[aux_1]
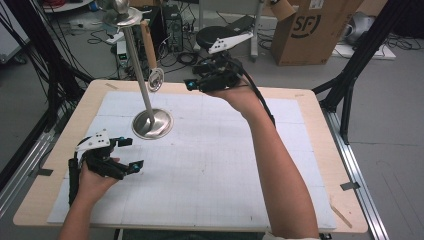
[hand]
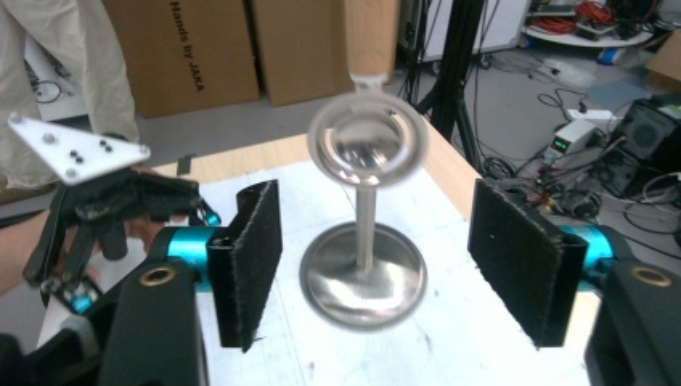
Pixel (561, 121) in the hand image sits 176 cm from the camera.
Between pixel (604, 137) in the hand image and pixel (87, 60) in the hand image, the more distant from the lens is pixel (604, 137) in the hand image.
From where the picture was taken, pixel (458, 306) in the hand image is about 38 cm away.
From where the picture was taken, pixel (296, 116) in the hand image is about 185 cm away.
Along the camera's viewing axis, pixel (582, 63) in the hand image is 219 cm out.
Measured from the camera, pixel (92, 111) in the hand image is 125 cm away.
